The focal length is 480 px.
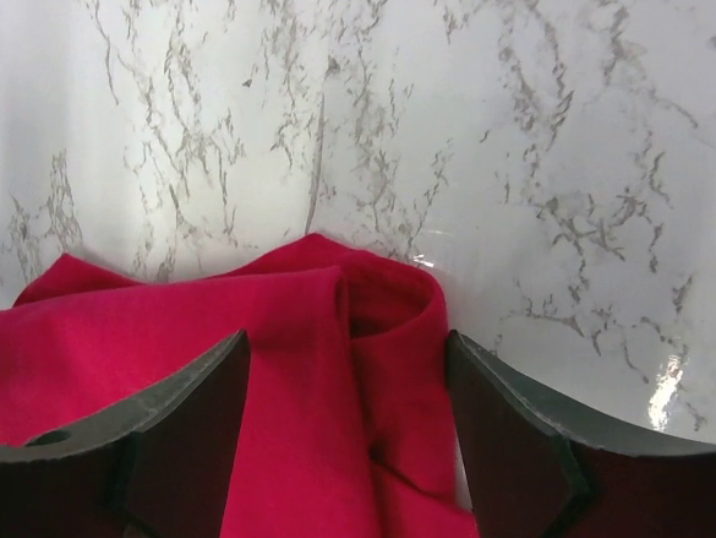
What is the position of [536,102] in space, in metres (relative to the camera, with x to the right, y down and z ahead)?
(0.051, -0.047, 0.136)

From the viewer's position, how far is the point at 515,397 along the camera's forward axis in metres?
0.093

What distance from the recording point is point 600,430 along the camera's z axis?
0.075 metres

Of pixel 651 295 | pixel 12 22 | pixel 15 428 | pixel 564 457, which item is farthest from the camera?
pixel 12 22

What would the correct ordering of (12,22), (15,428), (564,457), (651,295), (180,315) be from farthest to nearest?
(12,22), (15,428), (180,315), (651,295), (564,457)

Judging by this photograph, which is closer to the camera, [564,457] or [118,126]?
[564,457]

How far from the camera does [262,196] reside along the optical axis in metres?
0.183

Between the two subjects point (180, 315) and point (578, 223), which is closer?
point (578, 223)

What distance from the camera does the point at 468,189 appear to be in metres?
0.147

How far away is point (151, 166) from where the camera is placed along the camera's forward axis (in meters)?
0.209

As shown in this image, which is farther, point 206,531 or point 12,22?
point 12,22

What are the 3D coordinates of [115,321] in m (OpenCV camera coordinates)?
(-0.095, 0.021, 0.186)

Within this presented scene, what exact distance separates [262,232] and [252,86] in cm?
5.5

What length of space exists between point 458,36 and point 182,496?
5.57 inches

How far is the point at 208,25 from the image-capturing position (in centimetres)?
18.8

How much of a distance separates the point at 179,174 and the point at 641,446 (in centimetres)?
19.0

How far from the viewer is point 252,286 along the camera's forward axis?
6.24 inches

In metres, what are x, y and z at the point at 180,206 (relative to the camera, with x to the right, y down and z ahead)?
(-0.076, -0.027, 0.203)

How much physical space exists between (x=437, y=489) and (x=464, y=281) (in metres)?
0.066

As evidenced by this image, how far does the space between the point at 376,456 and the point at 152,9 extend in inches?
7.85

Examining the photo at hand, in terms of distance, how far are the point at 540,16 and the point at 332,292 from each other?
97mm

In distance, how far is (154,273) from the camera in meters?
0.214

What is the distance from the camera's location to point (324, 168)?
16.9 cm
